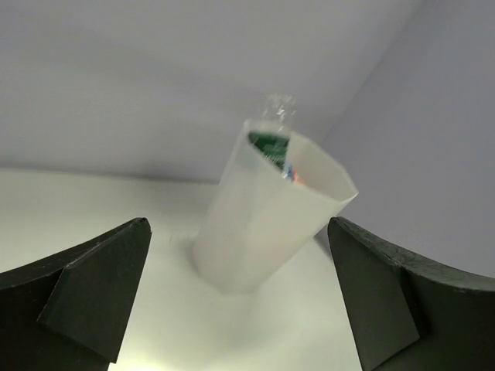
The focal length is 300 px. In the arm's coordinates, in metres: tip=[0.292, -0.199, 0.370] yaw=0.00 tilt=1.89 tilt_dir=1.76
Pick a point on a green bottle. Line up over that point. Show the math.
Green bottle: at (269, 144)
Going straight down, the gripper lands: below the image
Gap right in the image ≈ 0.065 m
Gap up in the image ≈ 0.304 m
Image right, in the arm's axes = (cos(yaw), sin(yaw)) = (cos(0.00), sin(0.00)) = (1.000, 0.000)
Image up, in the arm's axes = (-sin(yaw), cos(yaw)) = (0.000, 1.000)
Move = gap right × image right + gap up × image up = 0.065 × (1.000, 0.000) + 0.304 × (0.000, 1.000) = (0.065, 0.304) m
Target = tip + move = (0.292, -0.199) + (0.065, 0.304) = (0.357, 0.105) m
Distance to move = √(0.065² + 0.304²) = 0.311 m
Lined up before moving (within 0.02 m)? 0.311 ≥ 0.02, so no
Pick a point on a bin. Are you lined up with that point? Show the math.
Bin: at (259, 224)
Going straight down, the gripper lands: below the image
Gap right in the image ≈ 0.096 m
Gap up in the image ≈ 0.231 m
Image right, in the arm's axes = (cos(yaw), sin(yaw)) = (cos(0.00), sin(0.00)) = (1.000, 0.000)
Image up, in the arm's axes = (-sin(yaw), cos(yaw)) = (0.000, 1.000)
Move = gap right × image right + gap up × image up = 0.096 × (1.000, 0.000) + 0.231 × (0.000, 1.000) = (0.096, 0.231) m
Target = tip + move = (0.292, -0.199) + (0.096, 0.231) = (0.388, 0.032) m
Distance to move = √(0.096² + 0.231²) = 0.250 m
Lined up (within 0.02 m)? 0.250 ≥ 0.02, so no
